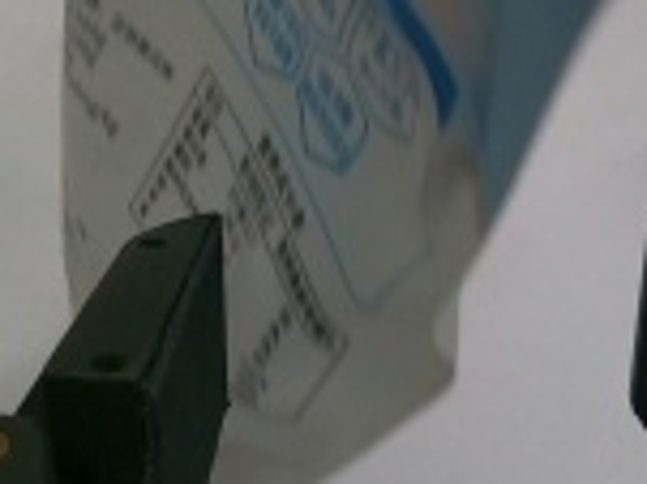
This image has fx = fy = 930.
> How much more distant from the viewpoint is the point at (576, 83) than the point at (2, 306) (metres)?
0.076 m
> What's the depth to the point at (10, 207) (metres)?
0.225 m
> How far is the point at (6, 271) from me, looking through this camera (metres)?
0.216 m
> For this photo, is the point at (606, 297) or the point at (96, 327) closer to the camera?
the point at (96, 327)
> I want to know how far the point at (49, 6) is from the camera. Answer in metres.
0.259 m
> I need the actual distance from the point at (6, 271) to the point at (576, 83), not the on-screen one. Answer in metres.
0.176 m
